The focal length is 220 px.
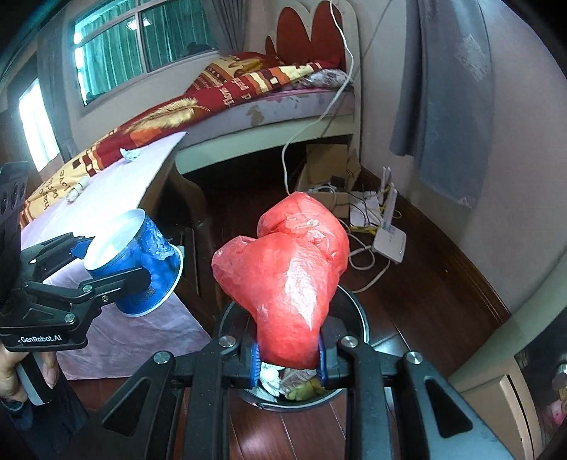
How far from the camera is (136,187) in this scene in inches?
11.43

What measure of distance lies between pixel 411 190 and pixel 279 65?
3.905ft

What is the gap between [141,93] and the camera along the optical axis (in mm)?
1355

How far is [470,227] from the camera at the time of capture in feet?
1.615

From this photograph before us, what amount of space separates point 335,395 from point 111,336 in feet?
1.409

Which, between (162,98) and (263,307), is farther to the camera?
(162,98)

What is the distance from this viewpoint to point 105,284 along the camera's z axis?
0.097 metres

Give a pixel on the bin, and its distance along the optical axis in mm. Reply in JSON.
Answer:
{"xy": [354, 311], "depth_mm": 323}

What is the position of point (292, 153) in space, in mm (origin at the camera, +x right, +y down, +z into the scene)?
(30, -449, 1008)

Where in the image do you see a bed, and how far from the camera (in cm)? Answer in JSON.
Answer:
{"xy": [250, 105], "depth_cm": 65.0}

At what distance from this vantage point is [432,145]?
0.373 meters

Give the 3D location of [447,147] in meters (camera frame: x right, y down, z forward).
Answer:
(0.344, -0.206, 0.333)

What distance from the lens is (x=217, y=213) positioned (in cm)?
97.8

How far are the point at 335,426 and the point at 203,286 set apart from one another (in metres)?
0.503

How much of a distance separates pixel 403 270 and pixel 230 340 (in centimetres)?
68.8

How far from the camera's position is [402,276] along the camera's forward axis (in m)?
0.619

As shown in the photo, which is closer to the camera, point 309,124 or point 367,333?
point 367,333

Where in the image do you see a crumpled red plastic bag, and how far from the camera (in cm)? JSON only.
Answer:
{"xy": [291, 280], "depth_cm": 8.5}

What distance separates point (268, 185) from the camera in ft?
3.599
